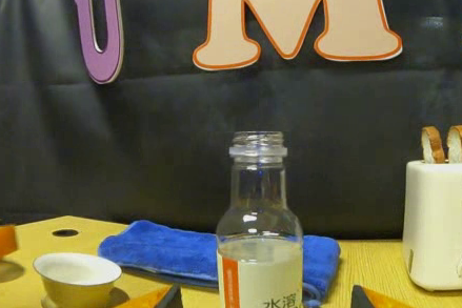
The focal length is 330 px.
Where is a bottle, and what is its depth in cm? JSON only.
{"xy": [258, 232], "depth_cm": 22.0}
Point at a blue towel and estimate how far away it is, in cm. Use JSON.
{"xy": [169, 262], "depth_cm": 39.8}
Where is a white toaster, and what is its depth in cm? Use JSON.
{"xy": [459, 232], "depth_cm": 32.2}
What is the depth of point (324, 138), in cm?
51.5
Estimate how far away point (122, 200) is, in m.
0.577
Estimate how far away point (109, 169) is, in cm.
57.8
